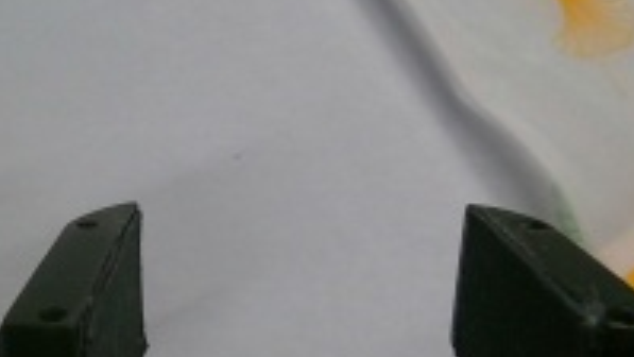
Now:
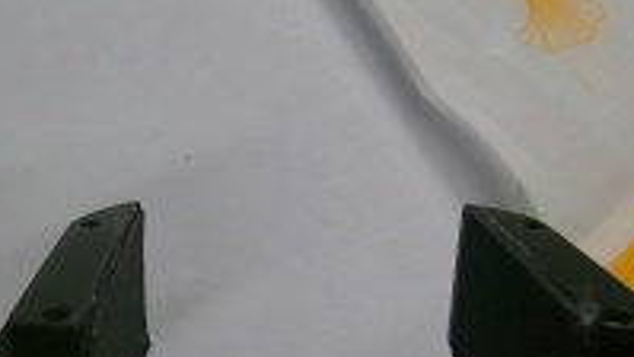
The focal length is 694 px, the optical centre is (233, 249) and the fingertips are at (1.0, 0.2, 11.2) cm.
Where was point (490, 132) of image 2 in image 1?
[526, 135]
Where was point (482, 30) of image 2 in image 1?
[518, 37]
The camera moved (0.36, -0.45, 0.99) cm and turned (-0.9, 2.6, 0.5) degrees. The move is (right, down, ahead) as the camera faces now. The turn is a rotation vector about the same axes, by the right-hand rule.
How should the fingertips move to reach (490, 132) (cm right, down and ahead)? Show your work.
Same point in image 1: (526, 135)
Lens distortion: small
With the camera's turn undone = (526, 135) rotated by (0.9, -2.6, -0.5) degrees = (489, 124)
Disparity in y = 124 - 132 = -8 px, too small to triangulate
Depth by eye ≈ 20.0 cm
Right of the camera = (x - centre x) · depth / focal length = (490 - 233) · 20.0 / 694 = 7.4 cm
Down from the camera = (y - centre y) · depth / focal length = (132 - 249) · 20.0 / 694 = -3.4 cm
Offset = (right, down, depth) - fingertips = (7.4, -3.4, 20.0) - (1.0, 0.2, 11.2) = (6.4, -3.6, 8.8) cm
Would closing now pinch that exact spot? no
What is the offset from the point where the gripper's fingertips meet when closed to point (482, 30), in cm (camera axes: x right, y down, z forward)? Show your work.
Same point in image 1: (518, 37)
Lens distortion: small
With the camera's turn undone = (518, 37) rotated by (0.9, -2.6, -0.5) degrees = (481, 26)
Disparity in y = 26 - 30 = -4 px, too small to triangulate
Depth by eye ≈ 21.3 cm
Right of the camera = (x - centre x) · depth / focal length = (482 - 233) · 21.3 / 694 = 7.6 cm
Down from the camera = (y - centre y) · depth / focal length = (30 - 249) · 21.3 / 694 = -6.7 cm
Offset = (right, down, depth) - fingertips = (7.6, -6.7, 21.3) - (1.0, 0.2, 11.2) = (6.6, -6.9, 10.1) cm
Would closing now pinch that exact spot? no
